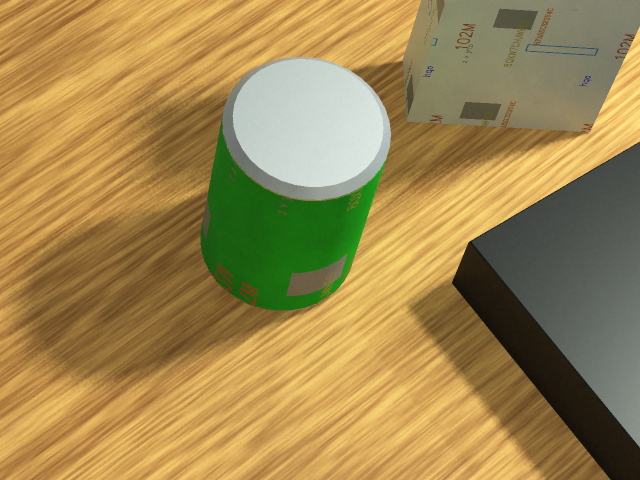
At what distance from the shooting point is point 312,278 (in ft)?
3.133

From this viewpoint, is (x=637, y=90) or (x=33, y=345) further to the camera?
(x=637, y=90)

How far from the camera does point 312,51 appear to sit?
1060 millimetres

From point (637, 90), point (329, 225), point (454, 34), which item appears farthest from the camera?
point (637, 90)

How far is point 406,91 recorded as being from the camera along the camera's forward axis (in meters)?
1.049

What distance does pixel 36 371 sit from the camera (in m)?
0.949

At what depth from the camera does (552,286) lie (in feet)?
3.158

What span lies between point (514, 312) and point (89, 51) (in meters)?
0.253

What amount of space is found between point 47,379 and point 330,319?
0.446ft

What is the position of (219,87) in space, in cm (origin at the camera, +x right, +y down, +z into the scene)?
(-5.0, -7.6, 104.1)

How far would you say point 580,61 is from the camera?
3.294ft

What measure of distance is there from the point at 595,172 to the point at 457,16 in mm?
102

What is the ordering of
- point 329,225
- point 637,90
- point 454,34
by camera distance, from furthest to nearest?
point 637,90, point 454,34, point 329,225

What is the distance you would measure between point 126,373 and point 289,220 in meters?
0.114

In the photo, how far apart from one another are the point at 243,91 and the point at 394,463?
0.185 m

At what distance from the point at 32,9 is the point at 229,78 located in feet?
0.344

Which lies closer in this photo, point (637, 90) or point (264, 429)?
point (264, 429)

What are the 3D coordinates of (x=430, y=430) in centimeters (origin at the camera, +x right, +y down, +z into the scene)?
(5.1, 8.8, 96.3)

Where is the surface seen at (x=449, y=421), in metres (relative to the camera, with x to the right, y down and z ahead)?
(0.060, 0.084, 0.967)

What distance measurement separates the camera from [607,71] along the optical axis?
101.2cm

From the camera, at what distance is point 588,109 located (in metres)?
1.041

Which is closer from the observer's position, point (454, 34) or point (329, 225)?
point (329, 225)

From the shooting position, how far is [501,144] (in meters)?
1.048
